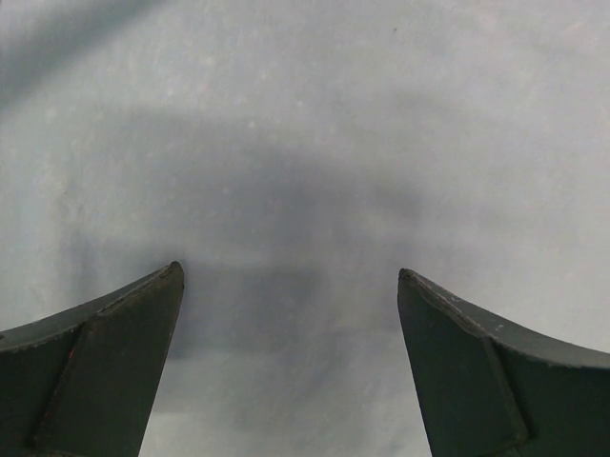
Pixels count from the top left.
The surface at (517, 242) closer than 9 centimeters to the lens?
No
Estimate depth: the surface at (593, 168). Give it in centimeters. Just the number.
19.9
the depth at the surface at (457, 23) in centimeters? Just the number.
16.9
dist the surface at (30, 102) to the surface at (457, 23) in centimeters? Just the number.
18.1
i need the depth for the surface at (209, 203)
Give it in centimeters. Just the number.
15.6
